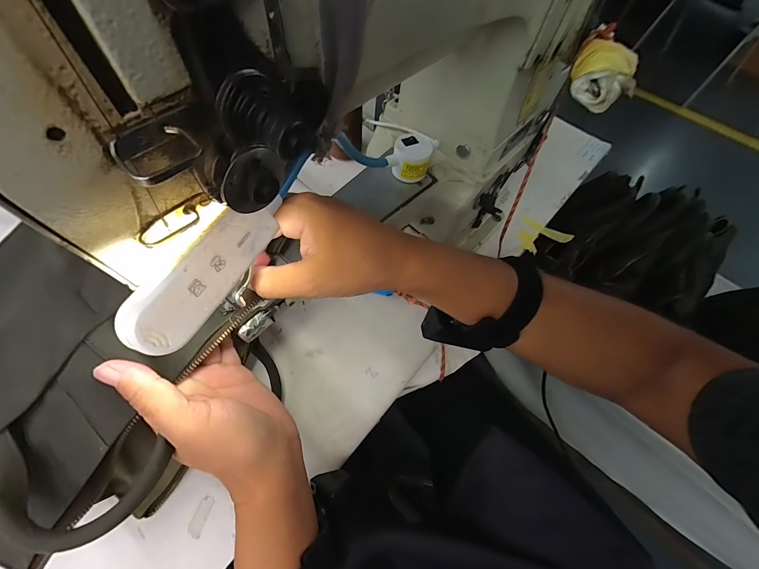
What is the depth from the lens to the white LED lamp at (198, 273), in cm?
13.3
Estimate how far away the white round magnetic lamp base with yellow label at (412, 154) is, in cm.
31.4
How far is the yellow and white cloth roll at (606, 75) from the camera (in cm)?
22.2
